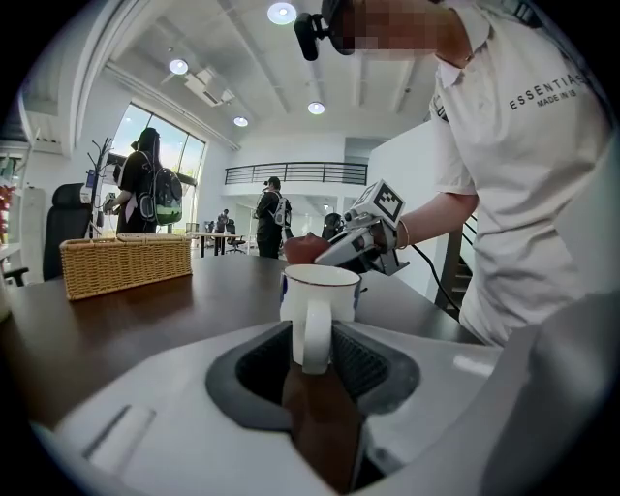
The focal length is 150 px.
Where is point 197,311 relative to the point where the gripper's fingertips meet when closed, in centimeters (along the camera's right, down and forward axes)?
(-18.4, 4.8, 7.4)

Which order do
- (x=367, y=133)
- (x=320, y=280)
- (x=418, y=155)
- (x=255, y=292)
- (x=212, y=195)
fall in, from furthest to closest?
(x=212, y=195) > (x=367, y=133) > (x=418, y=155) > (x=255, y=292) > (x=320, y=280)

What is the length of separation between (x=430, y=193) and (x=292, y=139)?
560.7 centimetres

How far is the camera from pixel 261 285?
1.135 ft

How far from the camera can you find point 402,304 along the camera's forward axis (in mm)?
280

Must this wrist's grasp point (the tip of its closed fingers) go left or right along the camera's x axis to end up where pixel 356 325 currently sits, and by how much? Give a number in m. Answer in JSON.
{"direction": "right", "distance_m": 0.026}

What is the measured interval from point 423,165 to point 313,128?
5246 millimetres

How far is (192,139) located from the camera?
384.5 cm

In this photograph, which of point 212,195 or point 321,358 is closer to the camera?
point 321,358

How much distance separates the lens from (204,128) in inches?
154.25

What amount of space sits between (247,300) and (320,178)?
5.26 m

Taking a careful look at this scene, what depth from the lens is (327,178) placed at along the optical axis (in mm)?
4796

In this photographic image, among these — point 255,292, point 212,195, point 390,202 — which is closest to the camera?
point 390,202

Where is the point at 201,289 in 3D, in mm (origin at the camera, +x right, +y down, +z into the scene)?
(-229, 90, 263)

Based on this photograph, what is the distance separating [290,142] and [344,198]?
3075 millimetres

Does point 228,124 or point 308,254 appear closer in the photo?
point 308,254

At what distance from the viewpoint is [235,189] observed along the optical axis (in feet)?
18.42

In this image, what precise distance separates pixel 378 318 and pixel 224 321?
24.7 cm

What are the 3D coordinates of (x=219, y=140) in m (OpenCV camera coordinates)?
(-3.837, -4.524, 4.788)

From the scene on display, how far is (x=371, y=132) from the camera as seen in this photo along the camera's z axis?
4263mm

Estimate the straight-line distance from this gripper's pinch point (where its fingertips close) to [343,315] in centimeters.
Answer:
2.1

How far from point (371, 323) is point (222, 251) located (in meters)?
3.17

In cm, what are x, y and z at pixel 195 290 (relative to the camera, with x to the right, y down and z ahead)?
(-23.9, 9.0, 25.2)

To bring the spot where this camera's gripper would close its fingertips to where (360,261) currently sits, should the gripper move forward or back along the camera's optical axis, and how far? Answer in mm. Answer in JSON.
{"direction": "forward", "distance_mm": 144}

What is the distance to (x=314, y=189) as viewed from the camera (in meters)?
4.92

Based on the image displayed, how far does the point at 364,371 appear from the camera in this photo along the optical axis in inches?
2.54
